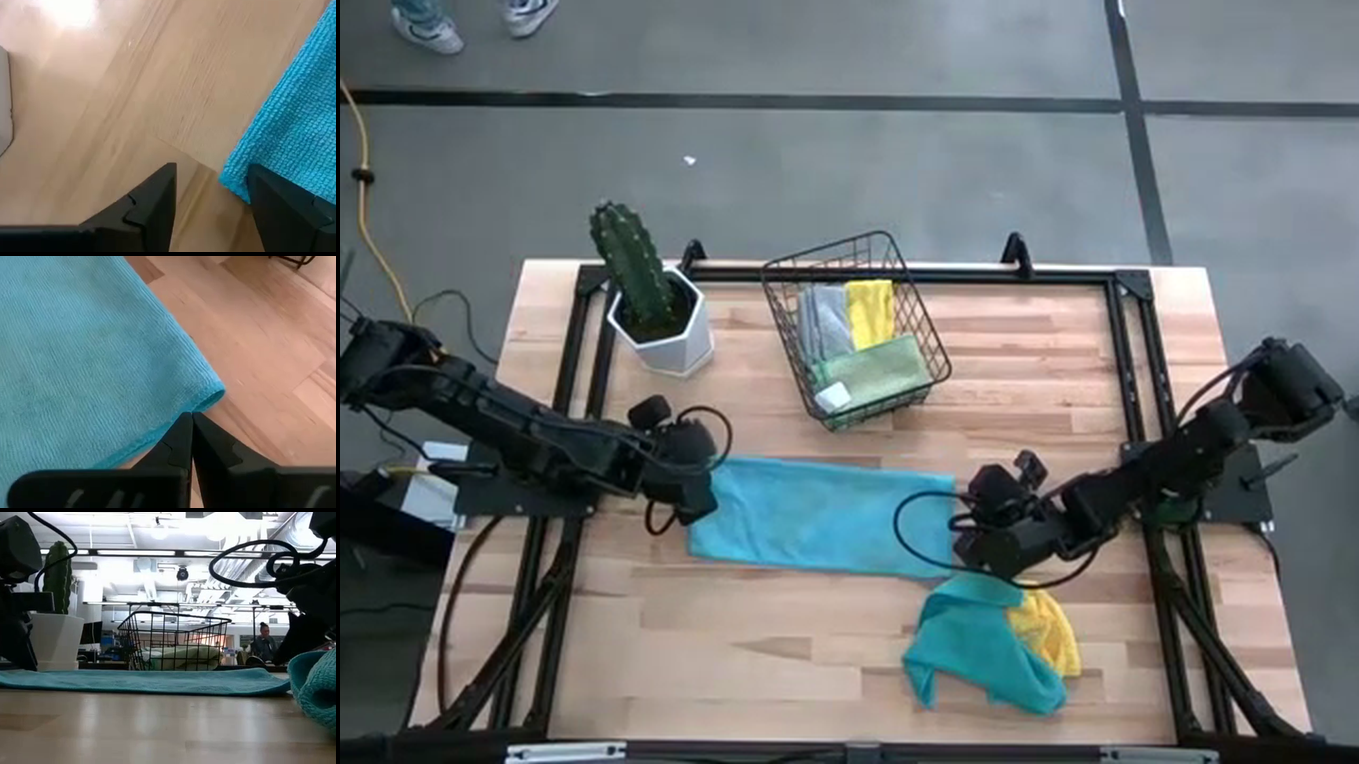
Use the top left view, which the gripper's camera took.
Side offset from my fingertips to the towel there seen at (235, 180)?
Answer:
right by 0.8 cm
